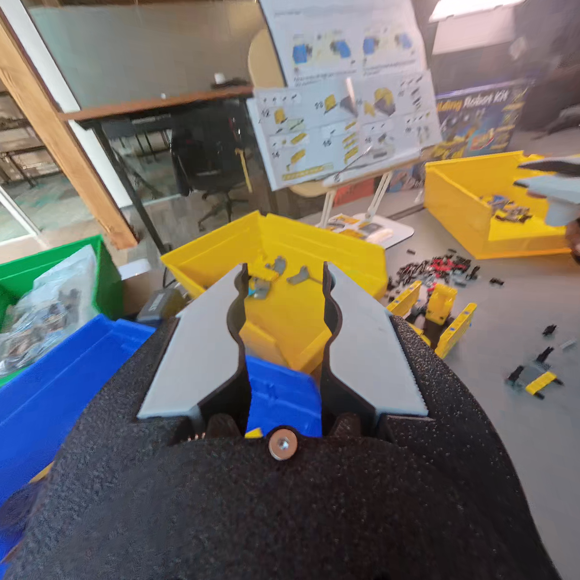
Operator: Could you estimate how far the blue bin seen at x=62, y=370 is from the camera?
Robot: 272 millimeters from the camera.
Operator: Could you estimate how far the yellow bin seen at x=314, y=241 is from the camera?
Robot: 423 millimeters from the camera.
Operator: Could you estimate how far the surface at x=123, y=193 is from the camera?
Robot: 3153 millimeters from the camera.
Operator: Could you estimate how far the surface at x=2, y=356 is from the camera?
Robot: 335 millimeters from the camera.
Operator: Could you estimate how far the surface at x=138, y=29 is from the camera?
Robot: 2567 millimeters from the camera.
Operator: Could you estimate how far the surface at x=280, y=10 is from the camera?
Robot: 350 millimeters from the camera.
